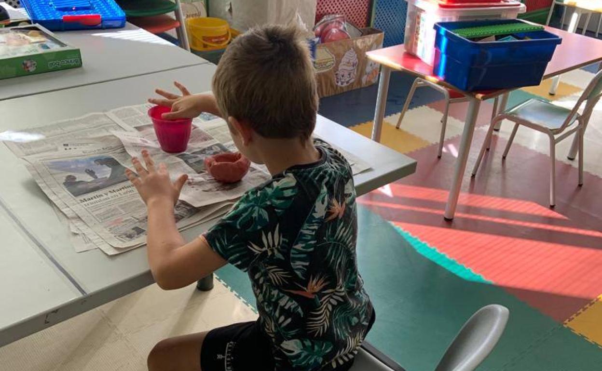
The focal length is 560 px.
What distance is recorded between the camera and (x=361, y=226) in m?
2.48

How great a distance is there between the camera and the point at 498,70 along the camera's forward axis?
7.20 feet

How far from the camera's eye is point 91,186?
107 cm

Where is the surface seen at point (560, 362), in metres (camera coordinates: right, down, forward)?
(0.86, 0.59, 1.86)

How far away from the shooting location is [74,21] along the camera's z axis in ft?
6.47

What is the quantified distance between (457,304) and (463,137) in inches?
27.7

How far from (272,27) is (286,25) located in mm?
55

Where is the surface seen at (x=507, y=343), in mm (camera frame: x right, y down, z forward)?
(704, 538, 1912)

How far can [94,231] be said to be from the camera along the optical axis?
3.14 ft

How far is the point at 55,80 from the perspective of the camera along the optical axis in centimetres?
158

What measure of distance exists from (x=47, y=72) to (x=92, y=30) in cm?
47

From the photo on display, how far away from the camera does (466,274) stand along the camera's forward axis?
87.4 inches

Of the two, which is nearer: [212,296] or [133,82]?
[133,82]

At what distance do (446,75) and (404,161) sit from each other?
113 cm

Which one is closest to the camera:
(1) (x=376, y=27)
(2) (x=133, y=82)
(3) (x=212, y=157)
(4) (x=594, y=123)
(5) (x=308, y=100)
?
(5) (x=308, y=100)

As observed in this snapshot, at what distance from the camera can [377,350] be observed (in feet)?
3.85

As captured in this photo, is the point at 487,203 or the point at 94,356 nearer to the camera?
the point at 94,356

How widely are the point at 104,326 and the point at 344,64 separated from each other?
96.0 inches

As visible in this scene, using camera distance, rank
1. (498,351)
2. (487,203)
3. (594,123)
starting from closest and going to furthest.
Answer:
(498,351) < (487,203) < (594,123)

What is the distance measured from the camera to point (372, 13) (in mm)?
4254

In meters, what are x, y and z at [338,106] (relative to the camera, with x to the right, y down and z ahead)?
(0.24, -0.51, 3.60)

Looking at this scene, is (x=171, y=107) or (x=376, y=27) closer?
(x=171, y=107)

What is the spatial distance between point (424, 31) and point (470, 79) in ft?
1.28
